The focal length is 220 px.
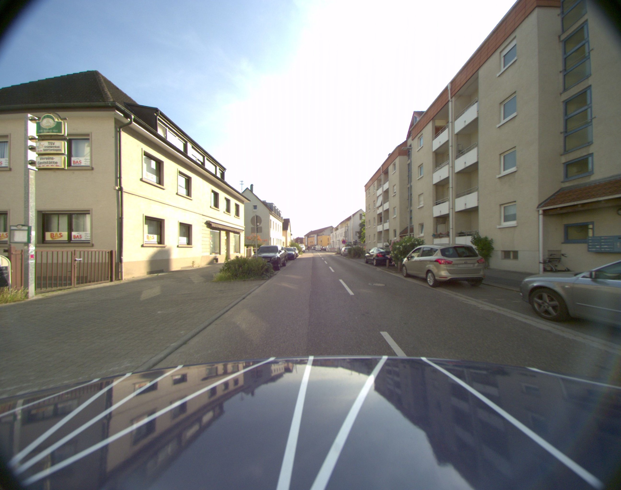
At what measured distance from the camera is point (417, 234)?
21236 mm

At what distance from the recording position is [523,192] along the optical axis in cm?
1051

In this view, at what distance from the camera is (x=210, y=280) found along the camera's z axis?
34.4 feet

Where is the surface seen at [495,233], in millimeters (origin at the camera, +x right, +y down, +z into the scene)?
(10196, -761, 12097)

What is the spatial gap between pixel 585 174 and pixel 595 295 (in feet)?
35.2

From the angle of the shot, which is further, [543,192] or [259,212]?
[259,212]

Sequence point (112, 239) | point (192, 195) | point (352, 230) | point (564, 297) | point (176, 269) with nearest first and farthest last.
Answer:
point (564, 297) < point (112, 239) < point (176, 269) < point (192, 195) < point (352, 230)

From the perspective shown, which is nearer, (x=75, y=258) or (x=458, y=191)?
(x=75, y=258)

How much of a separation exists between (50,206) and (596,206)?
20.9m

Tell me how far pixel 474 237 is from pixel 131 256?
66.8 feet

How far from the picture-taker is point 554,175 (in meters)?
9.76

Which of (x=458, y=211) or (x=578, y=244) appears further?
(x=458, y=211)

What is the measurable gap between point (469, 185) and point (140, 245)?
2052 centimetres

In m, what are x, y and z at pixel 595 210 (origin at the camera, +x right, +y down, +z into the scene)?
(10.30, -1.33, 7.91)

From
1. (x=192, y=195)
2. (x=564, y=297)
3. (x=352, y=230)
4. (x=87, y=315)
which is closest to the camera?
(x=564, y=297)

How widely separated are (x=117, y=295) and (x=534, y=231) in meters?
17.1

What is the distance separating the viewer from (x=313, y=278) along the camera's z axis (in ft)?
37.0

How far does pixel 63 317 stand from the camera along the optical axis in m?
5.12

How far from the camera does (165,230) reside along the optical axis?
1204cm

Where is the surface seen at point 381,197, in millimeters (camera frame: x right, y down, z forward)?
(10570, -7623, 33146)

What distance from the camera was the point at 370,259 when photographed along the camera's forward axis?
57.6ft

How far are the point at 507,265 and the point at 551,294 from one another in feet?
30.0

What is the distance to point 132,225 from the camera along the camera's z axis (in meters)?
9.93
